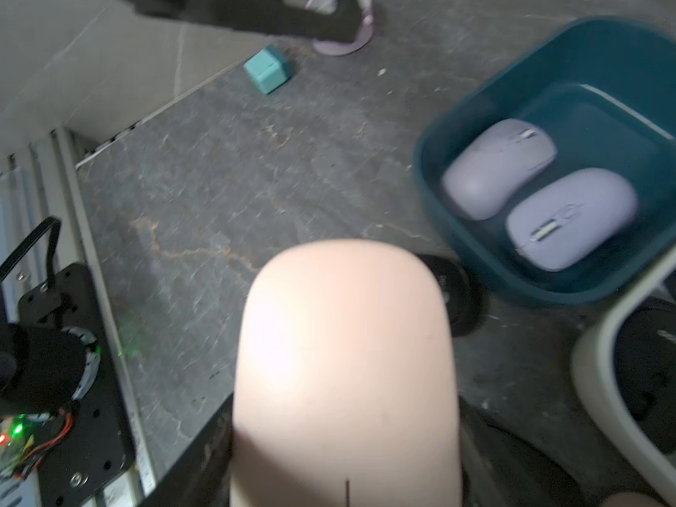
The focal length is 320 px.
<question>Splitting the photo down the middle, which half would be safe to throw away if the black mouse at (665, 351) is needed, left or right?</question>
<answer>left</answer>
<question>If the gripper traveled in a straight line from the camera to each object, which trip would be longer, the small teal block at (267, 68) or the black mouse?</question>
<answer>the small teal block</answer>
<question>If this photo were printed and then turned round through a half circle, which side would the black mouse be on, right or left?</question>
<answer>left</answer>
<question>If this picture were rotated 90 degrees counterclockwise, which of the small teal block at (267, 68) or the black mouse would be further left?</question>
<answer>the small teal block</answer>
